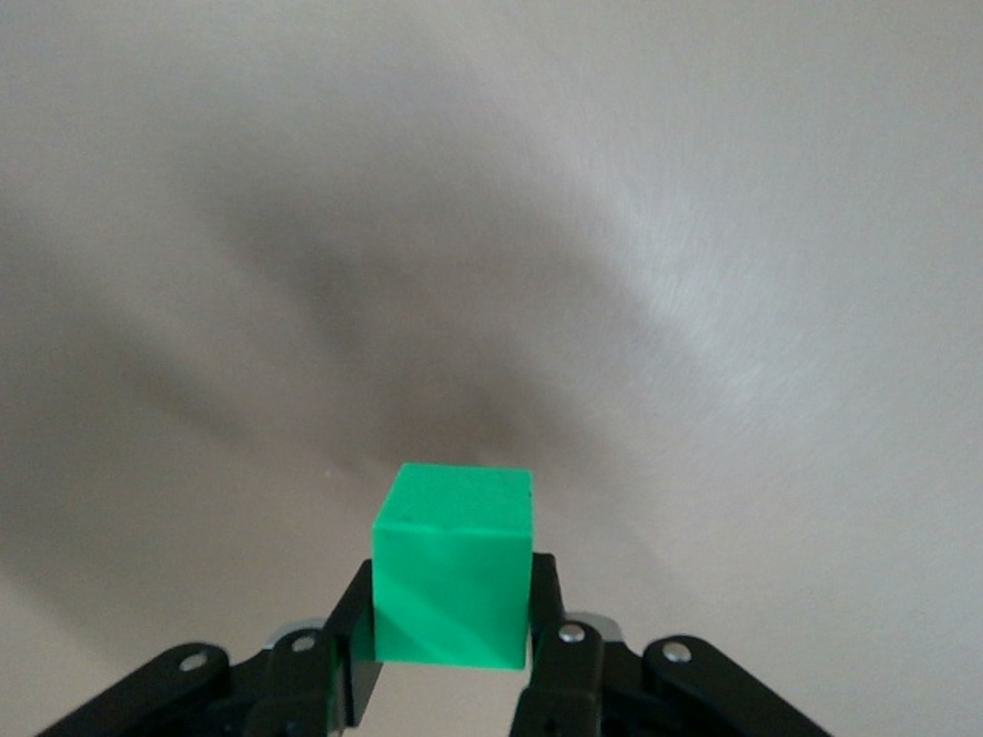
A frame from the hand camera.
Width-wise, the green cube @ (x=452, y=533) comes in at 3.3 centimetres.
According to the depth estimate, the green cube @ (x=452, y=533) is 12.3 centimetres from the camera.
